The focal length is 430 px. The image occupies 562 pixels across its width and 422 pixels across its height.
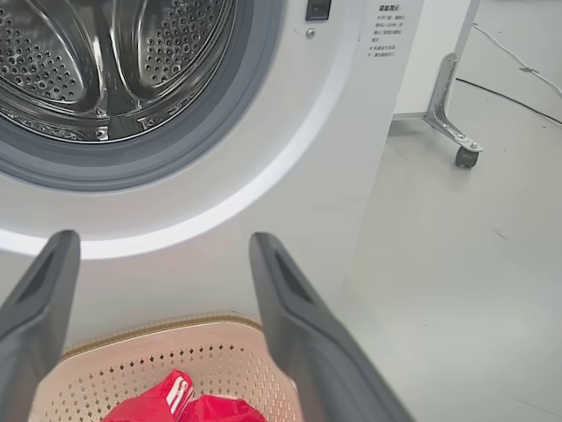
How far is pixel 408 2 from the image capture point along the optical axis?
38.0cm

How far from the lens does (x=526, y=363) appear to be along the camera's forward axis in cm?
70.1

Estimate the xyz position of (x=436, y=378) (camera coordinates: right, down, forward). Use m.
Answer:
(0.201, 0.222, 0.652)

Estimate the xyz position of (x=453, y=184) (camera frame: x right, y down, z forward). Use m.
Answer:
(0.375, -0.061, 1.070)

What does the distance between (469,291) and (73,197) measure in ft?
2.179

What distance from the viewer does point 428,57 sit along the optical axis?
111.1 cm

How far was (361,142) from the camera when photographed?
0.459m

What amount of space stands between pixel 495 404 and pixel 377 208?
41.2 cm

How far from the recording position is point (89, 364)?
0.438 meters

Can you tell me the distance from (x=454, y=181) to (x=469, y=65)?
3.029 feet

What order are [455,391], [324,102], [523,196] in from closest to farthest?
[324,102] < [455,391] < [523,196]

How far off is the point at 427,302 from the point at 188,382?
0.432 meters

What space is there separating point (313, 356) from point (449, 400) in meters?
0.629

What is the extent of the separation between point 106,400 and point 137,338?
3.26 inches

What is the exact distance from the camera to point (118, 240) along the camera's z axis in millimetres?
440

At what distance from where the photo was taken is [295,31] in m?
0.376

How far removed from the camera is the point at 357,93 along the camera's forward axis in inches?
16.41

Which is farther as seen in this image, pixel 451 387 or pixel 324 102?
pixel 451 387

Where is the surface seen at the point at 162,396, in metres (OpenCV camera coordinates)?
(-0.125, 0.200, 0.459)

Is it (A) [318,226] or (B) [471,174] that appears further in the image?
(B) [471,174]

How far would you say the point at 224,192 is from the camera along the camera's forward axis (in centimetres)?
45.3

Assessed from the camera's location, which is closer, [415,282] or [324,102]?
[324,102]

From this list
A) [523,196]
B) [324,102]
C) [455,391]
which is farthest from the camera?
[523,196]
